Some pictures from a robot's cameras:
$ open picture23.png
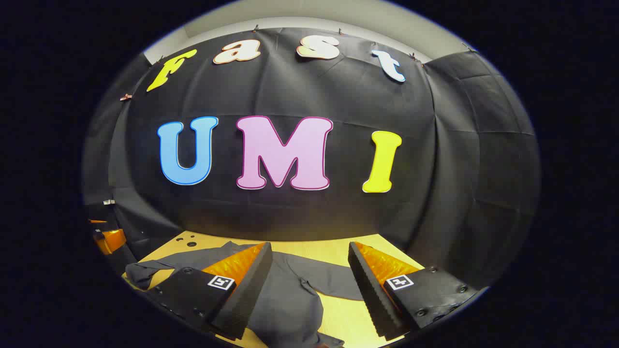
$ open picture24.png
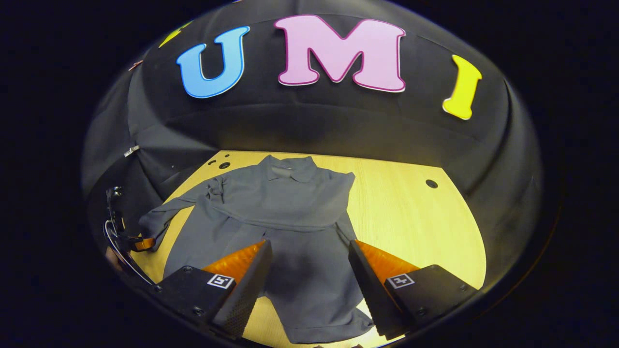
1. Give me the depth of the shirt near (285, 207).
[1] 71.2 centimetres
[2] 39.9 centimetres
[2]
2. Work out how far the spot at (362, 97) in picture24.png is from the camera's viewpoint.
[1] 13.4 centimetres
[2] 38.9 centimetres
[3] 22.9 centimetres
[2]
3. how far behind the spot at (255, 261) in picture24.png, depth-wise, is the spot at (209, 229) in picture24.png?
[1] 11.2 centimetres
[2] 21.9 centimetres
[2]
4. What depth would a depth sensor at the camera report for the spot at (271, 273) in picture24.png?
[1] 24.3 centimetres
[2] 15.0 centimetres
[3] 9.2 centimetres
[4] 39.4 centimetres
[1]
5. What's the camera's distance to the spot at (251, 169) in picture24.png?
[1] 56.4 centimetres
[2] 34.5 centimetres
[1]
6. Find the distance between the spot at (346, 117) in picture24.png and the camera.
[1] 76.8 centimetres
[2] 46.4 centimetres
[2]
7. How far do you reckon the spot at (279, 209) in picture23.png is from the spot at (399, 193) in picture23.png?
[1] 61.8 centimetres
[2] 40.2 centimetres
[1]
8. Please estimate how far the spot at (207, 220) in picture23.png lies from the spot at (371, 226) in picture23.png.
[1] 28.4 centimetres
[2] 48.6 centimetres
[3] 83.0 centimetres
[3]
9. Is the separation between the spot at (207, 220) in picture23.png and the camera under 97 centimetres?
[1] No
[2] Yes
[2]
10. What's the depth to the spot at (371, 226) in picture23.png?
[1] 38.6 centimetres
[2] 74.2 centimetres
[2]
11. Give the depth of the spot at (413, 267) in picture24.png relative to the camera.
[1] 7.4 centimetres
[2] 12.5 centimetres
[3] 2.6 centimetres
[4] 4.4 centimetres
[1]
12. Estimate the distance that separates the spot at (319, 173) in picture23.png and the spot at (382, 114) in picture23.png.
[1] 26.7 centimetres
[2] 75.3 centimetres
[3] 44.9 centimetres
[3]
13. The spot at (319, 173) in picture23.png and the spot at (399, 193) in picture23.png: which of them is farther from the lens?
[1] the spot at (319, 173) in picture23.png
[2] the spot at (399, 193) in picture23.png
[2]
